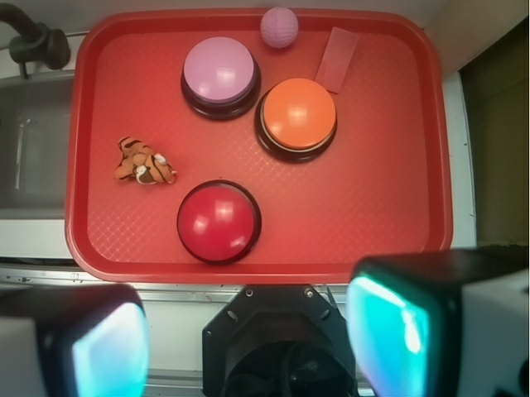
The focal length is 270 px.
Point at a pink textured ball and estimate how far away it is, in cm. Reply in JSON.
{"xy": [279, 27], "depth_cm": 27.3}
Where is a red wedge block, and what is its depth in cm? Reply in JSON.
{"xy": [337, 60], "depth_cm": 28.8}
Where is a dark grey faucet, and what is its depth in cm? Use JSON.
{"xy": [37, 43], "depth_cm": 26.9}
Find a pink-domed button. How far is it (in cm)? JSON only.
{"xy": [219, 76], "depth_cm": 26.3}
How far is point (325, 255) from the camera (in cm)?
28.5
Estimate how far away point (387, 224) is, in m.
0.287
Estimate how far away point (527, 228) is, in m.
0.237
